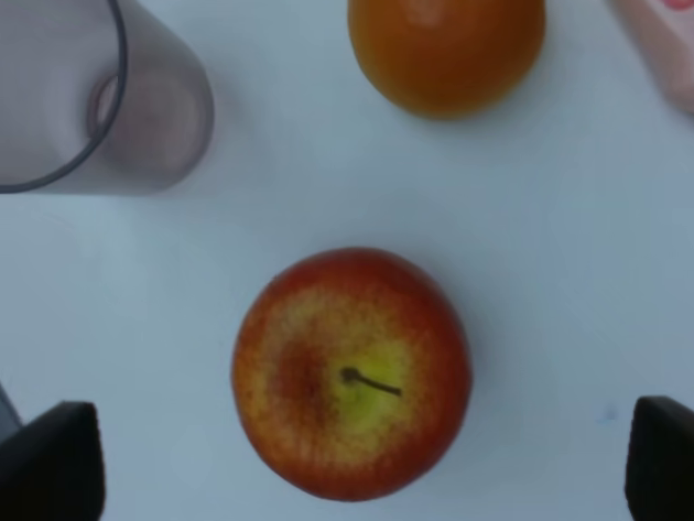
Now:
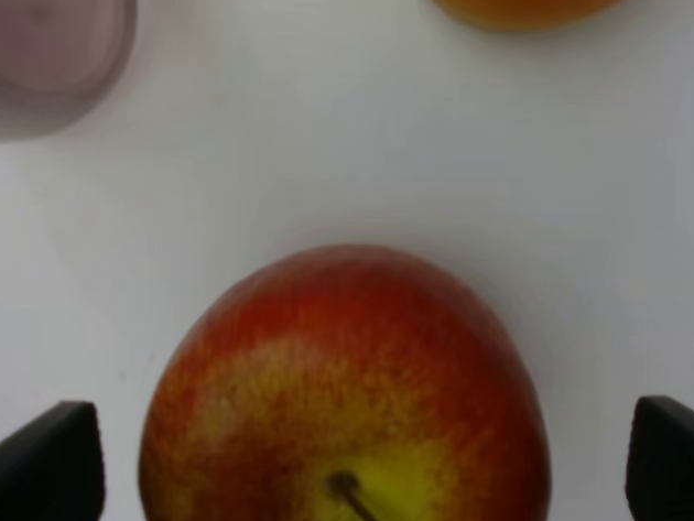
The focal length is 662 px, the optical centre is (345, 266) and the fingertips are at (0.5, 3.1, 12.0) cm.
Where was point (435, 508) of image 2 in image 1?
[402, 377]
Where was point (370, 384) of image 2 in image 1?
[362, 309]
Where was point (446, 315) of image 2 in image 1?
[402, 273]
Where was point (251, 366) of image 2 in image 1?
[296, 301]
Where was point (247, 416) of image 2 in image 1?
[295, 330]
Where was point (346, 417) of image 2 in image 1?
[350, 329]
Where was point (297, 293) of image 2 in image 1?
[319, 266]
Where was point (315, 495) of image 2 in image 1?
[334, 381]
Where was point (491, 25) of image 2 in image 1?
[428, 114]
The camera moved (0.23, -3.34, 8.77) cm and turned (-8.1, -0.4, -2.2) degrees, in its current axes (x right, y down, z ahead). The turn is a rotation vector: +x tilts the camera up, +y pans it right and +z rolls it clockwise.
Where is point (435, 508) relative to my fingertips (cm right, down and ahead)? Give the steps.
Same point in image 1: (402, 377)
Lens distortion: small
Without the rotation = (402, 377) rotated by (8.1, 0.4, 2.2) degrees = (403, 285)
Shift in y = 285 − 508 = -223 px
Pixels from centre = 285 − 266 = 19 px
Depth = (focal length × move down − pixels from centre × move ahead) / shift = (662 × (-3.34) − 19 × 8.77) / (-223) = (-2211.08 − 166.63) / (-223) = -2377.71 / (-223) = 10.7 cm
Right of the camera = (x − centre x) × depth / focal length = (435 − 345) × 10.7 / 662 = 1.5 cm
Down from the camera = (y − centre y) × depth / focal length = (508 − 266) × 10.7 / 662 = 3.9 cm
From the fingertips = (right, down, depth) − fingertips = (1.5, 3.9, 10.7) − (0.5, 3.1, 12.0) = (1.0, 0.8, -1.3) cm
Would the fingertips close on that exact spot? yes
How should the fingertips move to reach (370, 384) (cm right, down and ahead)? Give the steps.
Same point in image 1: (362, 309)
Lens distortion: small
Without the rotation = (362, 309) rotated by (8.1, 0.4, 2.2) degrees = (367, 216)
Shift in y = 216 − 384 = -168 px
Pixels from centre = 216 − 266 = -50 px
Depth = (focal length × move down − pixels from centre × move ahead) / shift = (662 × (-3.34) − (-50) × 8.77) / (-168) = (-2211.08 − (-438.5)) / (-168) = -1772.58 / (-168) = 10.6 cm
Right of the camera = (x − centre x) × depth / focal length = (370 − 345) × 10.6 / 662 = 0.4 cm
Down from the camera = (y − centre y) × depth / focal length = (384 − 266) × 10.6 / 662 = 1.9 cm
From the fingertips = (right, down, depth) − fingertips = (0.4, 1.9, 10.6) − (0.5, 3.1, 12.0) = (-0.1, -1.2, -1.4) cm
Would the fingertips close on that exact spot? maybe
